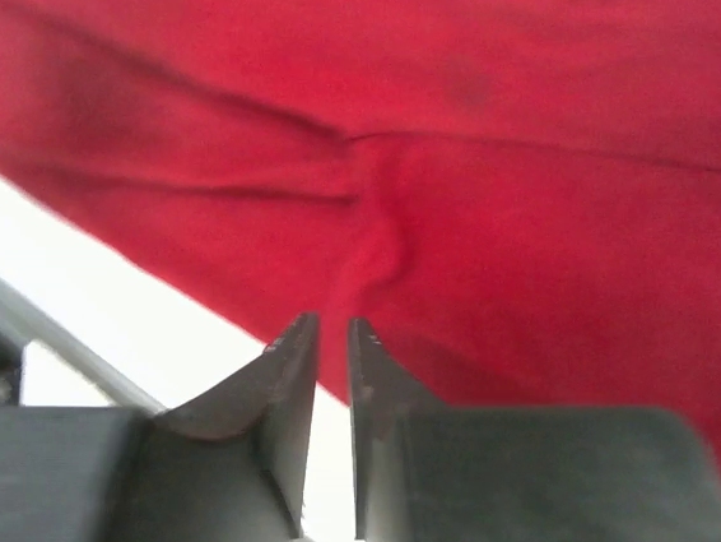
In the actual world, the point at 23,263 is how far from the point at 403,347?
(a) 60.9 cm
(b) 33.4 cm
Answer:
(b)
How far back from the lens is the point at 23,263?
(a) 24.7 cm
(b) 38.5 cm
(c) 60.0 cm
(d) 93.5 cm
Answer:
(b)
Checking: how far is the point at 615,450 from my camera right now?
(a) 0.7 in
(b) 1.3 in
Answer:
(b)
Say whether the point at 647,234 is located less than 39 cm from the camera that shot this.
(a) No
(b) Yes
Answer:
(b)
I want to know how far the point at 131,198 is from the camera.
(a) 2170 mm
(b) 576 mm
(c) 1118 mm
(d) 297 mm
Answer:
(d)
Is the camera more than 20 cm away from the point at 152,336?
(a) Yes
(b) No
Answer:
(a)
